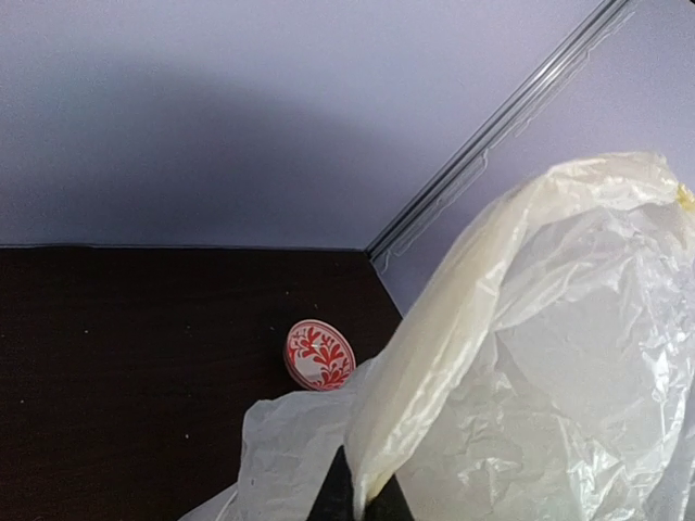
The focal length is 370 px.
* **point [352, 51] depth value:** 16 in
* **point [326, 309] depth value:** 26 in
* **point [76, 477] depth value:** 10 in
* **point [258, 297] depth value:** 23 in
* **point [227, 458] depth value:** 15 in
* **point [365, 282] depth value:** 31 in
